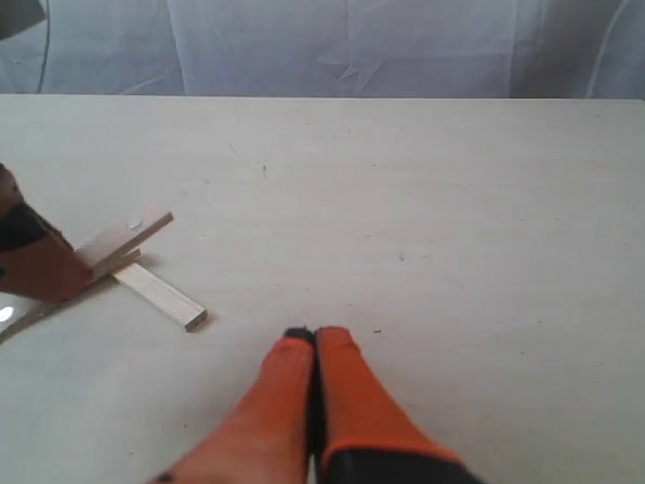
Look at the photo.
Q1. From where this photo was taken, how far away is pixel x=64, y=120, in cm?
A1. about 63.3 centimetres

Q2. From the camera's point of view, is pixel x=294, y=452 or pixel x=565, y=110 farther away?
A2. pixel x=565, y=110

Q3. Depth to pixel x=545, y=428, please. Give it in cm.
A3. about 29.9 centimetres

Q4. How much distance separates the camera from pixel x=299, y=303, in cm?
A4. about 37.9 centimetres

